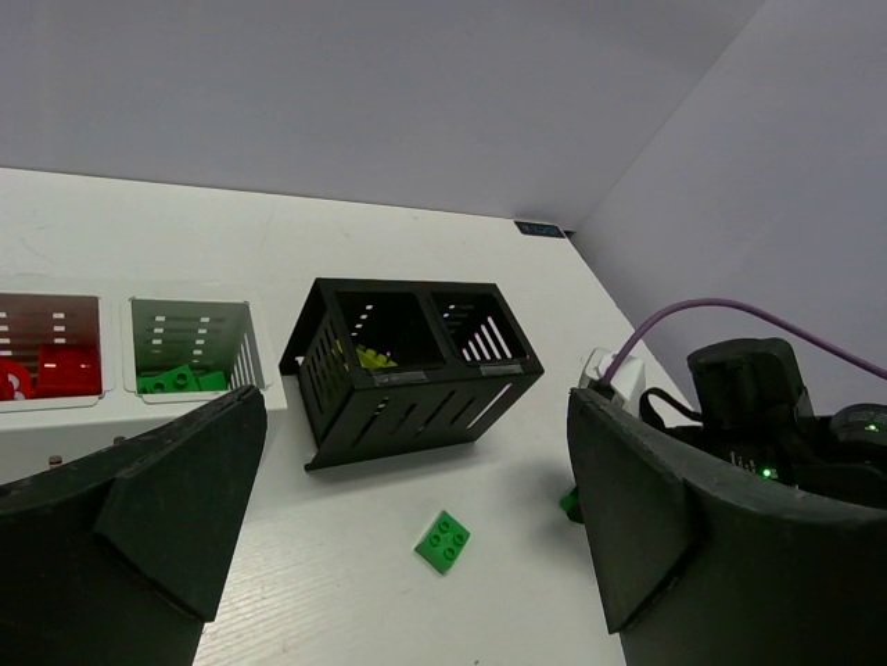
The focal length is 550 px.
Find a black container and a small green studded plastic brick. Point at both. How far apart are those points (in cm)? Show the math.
Black container: at (488, 366), depth ≈ 45.6 cm
Small green studded plastic brick: at (441, 544), depth ≈ 46.0 cm
Offset in the image plane ≈ 15.6 cm
Depth offset = 46.0 − 45.6 = 0.4 cm
Total distance = √(offset in the image plane² + depth offset²) = √(15.6² + 0.4²) = 15.6 cm
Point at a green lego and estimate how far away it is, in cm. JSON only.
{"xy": [180, 380], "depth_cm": 38.8}
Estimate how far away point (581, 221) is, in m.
1.006
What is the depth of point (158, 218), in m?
0.571
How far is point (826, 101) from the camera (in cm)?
69.2
